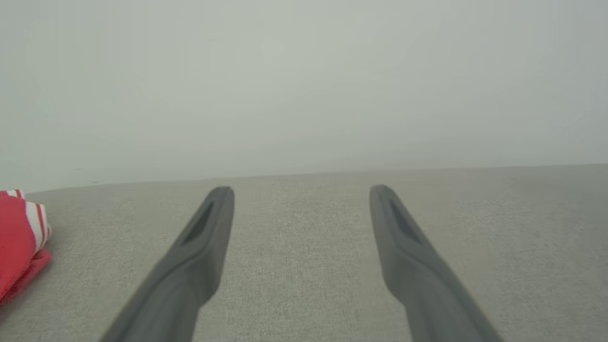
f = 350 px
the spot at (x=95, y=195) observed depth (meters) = 0.439
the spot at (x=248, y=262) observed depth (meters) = 0.310
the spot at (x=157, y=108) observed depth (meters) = 0.614
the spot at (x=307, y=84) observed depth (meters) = 0.615
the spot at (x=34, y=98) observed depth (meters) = 0.590
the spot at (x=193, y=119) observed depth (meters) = 0.628
